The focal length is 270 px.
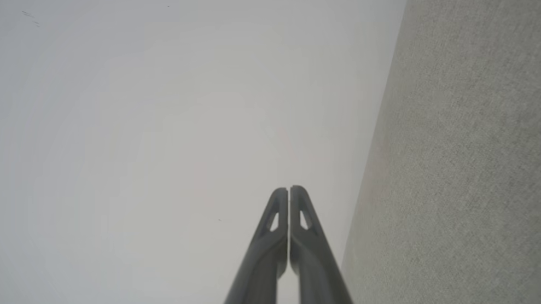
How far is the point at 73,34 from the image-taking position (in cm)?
44.6

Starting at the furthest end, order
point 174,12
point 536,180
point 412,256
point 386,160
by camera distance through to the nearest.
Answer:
point 174,12
point 386,160
point 412,256
point 536,180

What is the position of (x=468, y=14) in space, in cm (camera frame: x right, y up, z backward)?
(15.0, 10.5, -19.1)

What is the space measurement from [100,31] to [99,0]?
0.047 meters

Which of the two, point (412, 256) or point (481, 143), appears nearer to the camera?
point (481, 143)

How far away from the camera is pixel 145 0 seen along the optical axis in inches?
16.95

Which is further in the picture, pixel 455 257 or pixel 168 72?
pixel 168 72

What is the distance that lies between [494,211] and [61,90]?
2.067ft

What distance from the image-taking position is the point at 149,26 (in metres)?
0.445

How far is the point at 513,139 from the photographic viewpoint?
0.484ft

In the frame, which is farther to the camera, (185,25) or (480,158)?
(185,25)

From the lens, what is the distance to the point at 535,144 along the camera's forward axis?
13.4 centimetres

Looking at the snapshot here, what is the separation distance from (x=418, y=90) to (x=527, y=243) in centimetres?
17.3

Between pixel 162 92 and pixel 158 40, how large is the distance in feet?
0.285

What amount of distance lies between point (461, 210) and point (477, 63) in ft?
0.350

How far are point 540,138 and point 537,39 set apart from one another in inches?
2.12

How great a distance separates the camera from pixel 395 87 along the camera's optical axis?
0.336 meters

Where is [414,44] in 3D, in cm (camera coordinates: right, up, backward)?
(16.0, 12.0, -28.9)

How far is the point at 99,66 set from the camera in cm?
47.0

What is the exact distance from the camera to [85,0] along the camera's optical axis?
1.395 ft

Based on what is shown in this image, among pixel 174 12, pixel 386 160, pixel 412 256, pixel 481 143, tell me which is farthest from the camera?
pixel 174 12

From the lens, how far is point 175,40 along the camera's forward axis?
0.454 metres

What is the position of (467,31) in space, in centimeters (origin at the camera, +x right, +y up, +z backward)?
(14.9, 9.1, -19.1)
